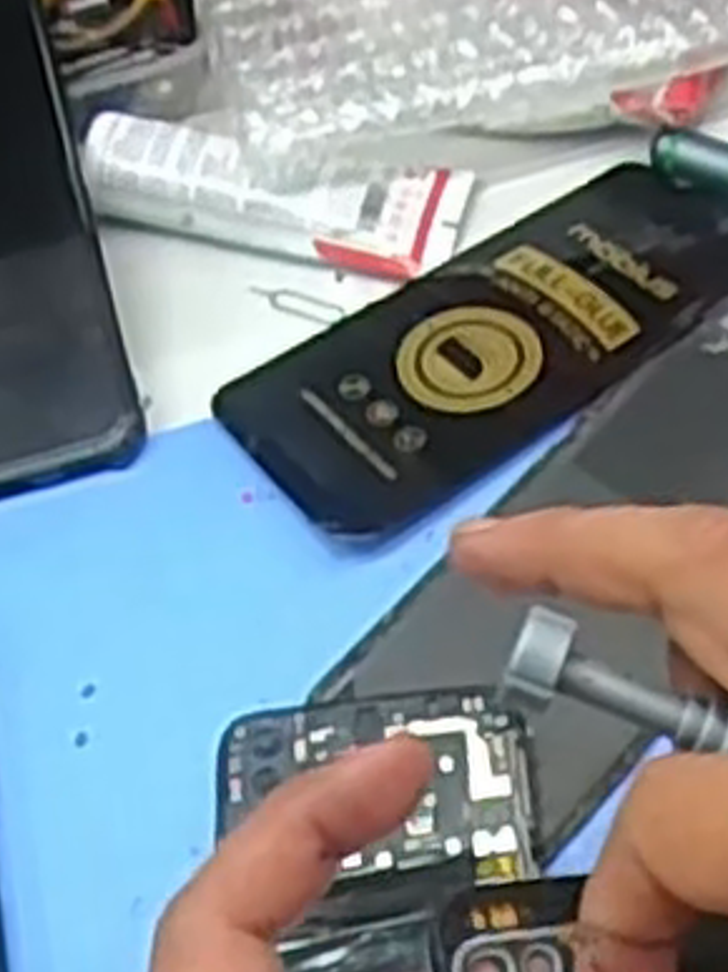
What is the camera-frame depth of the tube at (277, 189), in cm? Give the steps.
Opposite edges: (83, 166), (460, 231)
True span across the line of sight ≈ 11.4 cm
Apparent span = √((460 - 83)² + (231 - 166)²) = 383 px
Focal length ≈ 1660 px
Distance from the camera = focal length · true span / apparent span = 1660 · 11.4 / 383 = 49.4 cm
